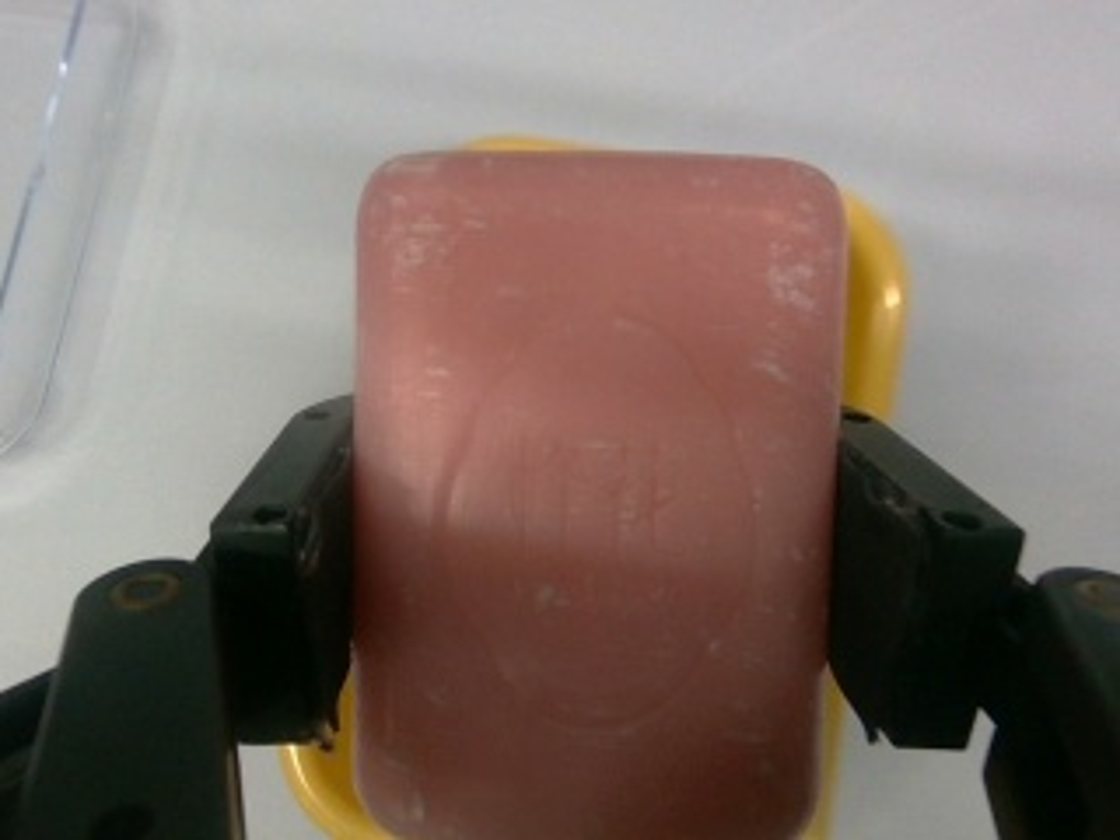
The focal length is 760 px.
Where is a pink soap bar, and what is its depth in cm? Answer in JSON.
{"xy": [600, 292], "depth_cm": 6.6}
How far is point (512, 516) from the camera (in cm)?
6.8
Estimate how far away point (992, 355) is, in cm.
16.2
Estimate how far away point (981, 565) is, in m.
0.064
